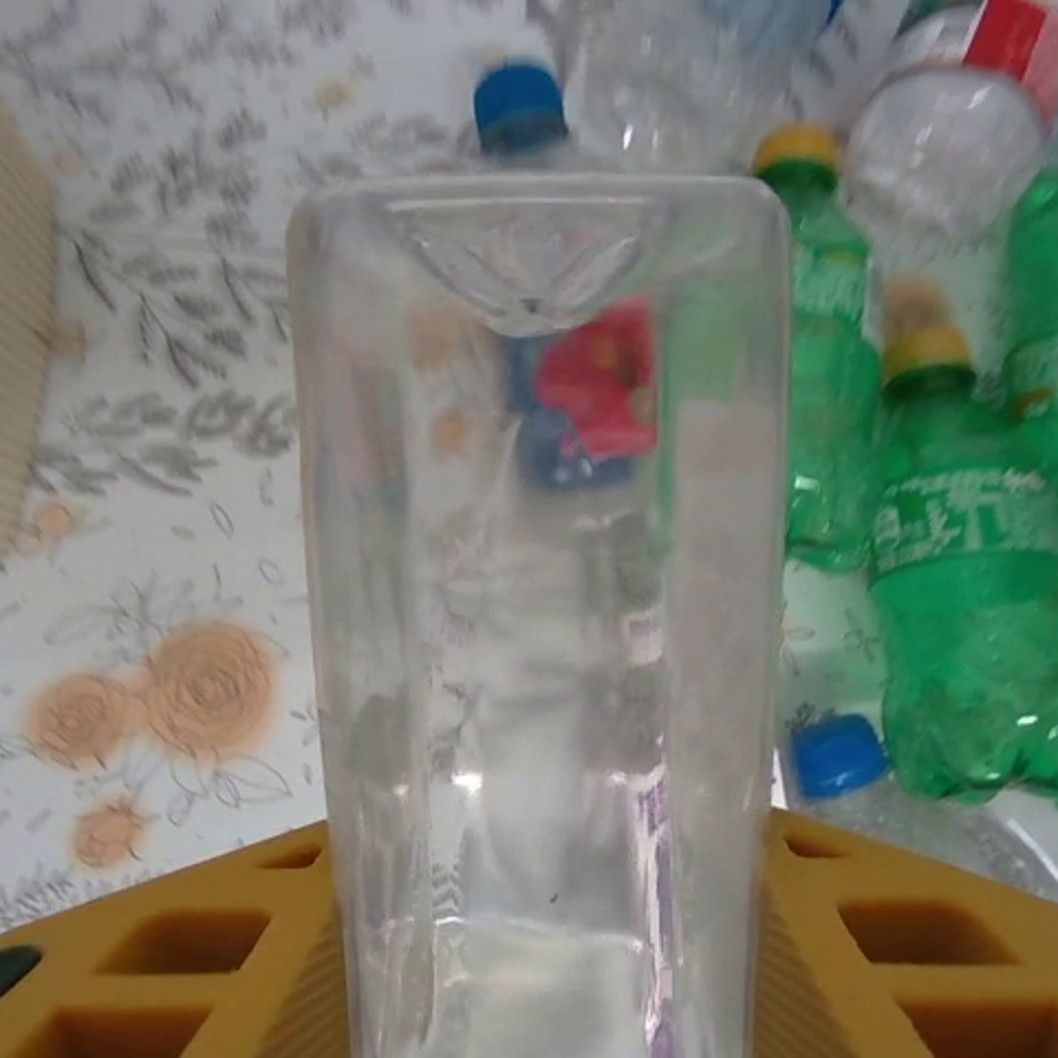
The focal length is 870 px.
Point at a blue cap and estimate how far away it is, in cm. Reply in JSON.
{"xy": [840, 759], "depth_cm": 27.5}
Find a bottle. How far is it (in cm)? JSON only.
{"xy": [992, 699], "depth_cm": 24.7}
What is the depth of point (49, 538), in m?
0.292
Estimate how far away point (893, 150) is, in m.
0.297
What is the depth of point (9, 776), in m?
0.282
